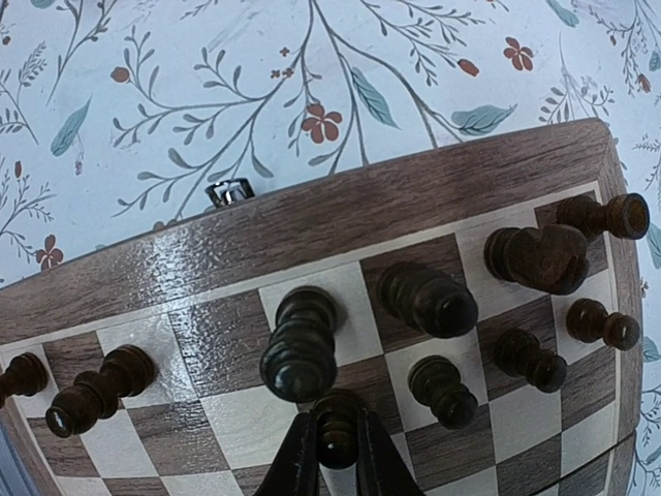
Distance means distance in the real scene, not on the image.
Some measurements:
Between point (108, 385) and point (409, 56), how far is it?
0.153 m
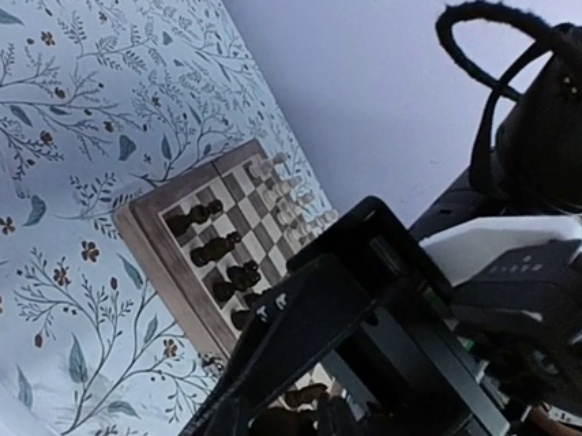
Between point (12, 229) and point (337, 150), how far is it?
0.655 m
